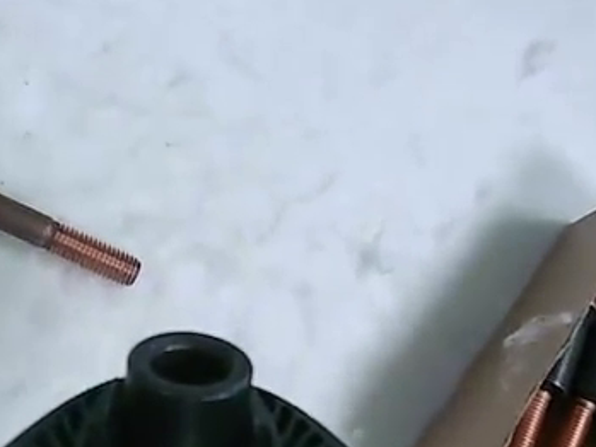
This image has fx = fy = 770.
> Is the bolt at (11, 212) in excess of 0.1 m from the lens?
yes
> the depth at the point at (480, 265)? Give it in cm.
The camera is 28.9 cm from the point at (480, 265).
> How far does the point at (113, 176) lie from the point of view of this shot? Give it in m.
About 0.244 m from the camera.
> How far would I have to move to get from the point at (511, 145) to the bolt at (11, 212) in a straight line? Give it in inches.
I'd say 7.7 in.
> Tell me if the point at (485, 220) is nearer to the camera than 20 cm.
no
